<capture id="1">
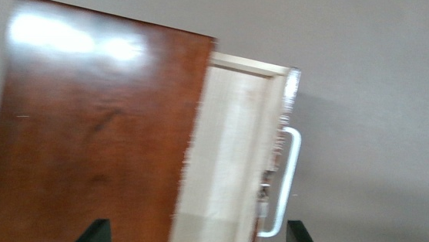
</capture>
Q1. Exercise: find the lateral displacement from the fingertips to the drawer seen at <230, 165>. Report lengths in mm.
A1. right: 30mm

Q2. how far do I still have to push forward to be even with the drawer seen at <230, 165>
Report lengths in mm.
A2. roughly 297mm

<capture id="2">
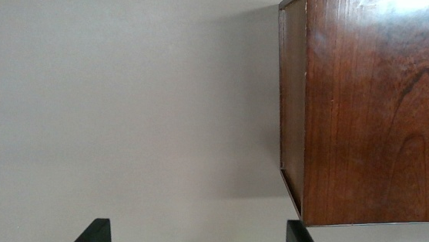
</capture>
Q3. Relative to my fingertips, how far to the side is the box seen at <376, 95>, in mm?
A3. right: 224mm

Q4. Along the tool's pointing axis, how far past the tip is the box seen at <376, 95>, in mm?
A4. roughly 243mm

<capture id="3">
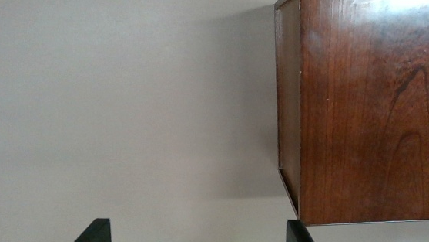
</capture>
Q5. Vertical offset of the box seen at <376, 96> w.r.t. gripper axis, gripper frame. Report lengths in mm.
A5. up: 76mm

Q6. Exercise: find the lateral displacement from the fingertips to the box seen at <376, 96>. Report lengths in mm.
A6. right: 224mm

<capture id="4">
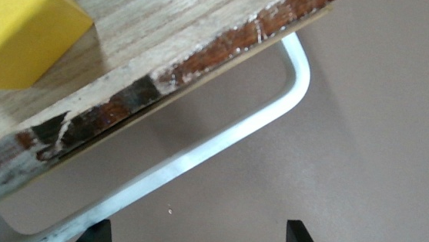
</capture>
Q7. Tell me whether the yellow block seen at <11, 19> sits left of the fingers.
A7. yes

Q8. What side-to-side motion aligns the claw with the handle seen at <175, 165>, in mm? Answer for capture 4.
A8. left: 9mm

